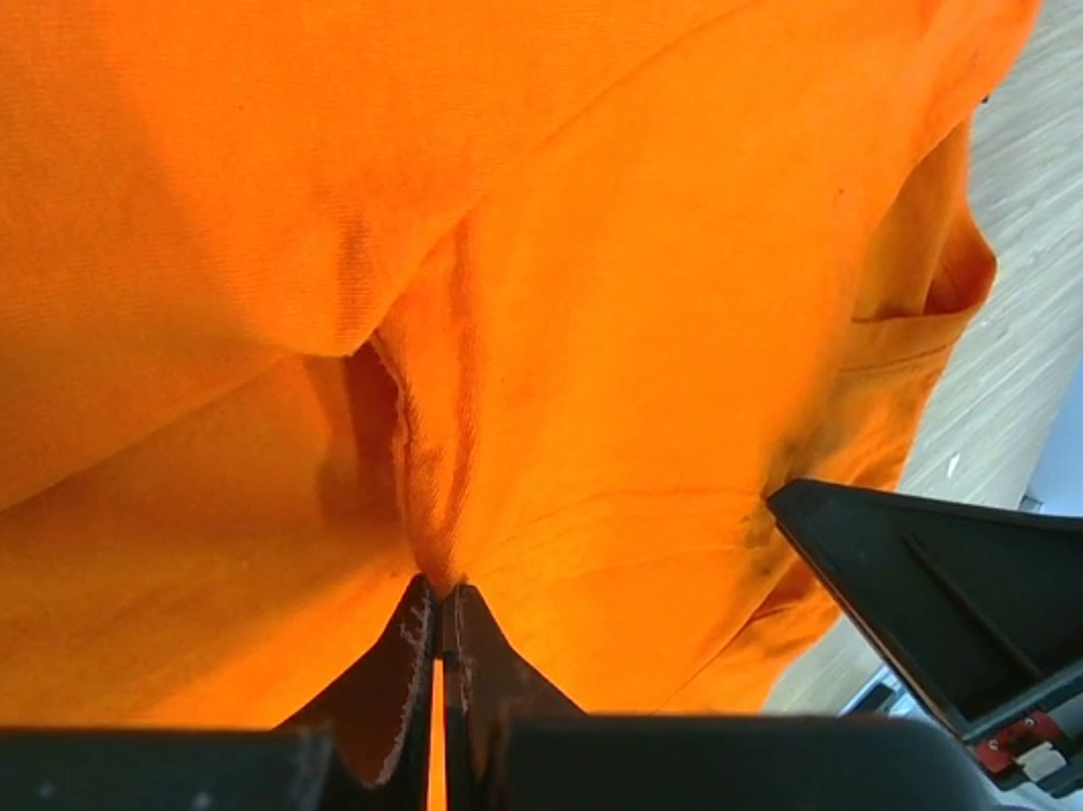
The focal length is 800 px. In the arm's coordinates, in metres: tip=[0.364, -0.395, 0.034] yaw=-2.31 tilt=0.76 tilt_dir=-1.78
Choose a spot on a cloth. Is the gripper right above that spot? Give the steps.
Cloth: at (226, 314)
Where the gripper would land: (411, 566)
Gap right in the image ≈ -0.033 m
Gap up in the image ≈ 0.058 m
Image right, in the arm's axes = (cos(yaw), sin(yaw)) = (cos(-2.31), sin(-2.31)) = (-0.674, -0.739)
Image up, in the arm's axes = (-sin(yaw), cos(yaw)) = (0.739, -0.674)
Move = gap right * image right + gap up * image up = -0.033 * (-0.674, -0.739) + 0.058 * (0.739, -0.674) = (0.065, -0.015) m
New position = tip + move = (0.364, -0.395) + (0.065, -0.015) = (0.429, -0.410) m
Length of the move = sqrt(0.065^2 + (-0.015)^2) = 0.067 m
Lined up (within 0.02 m)? 0.067 >= 0.02, so no
